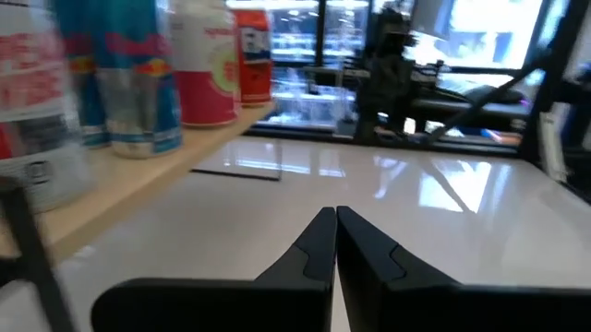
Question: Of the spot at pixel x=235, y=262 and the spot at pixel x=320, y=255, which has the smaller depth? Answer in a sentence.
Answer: Between the spot at pixel x=235, y=262 and the spot at pixel x=320, y=255, the one more in the foreground is the spot at pixel x=320, y=255.

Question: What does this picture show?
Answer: A black gripper points out over a shiny white surface, with a row of drink cans on a wooden shelf to the left and dark equipment in front of large windows in the background.

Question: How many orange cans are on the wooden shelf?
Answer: One

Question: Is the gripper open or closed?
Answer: The gripper is closed.

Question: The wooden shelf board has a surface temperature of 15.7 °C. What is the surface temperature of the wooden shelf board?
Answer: 15.7 °C

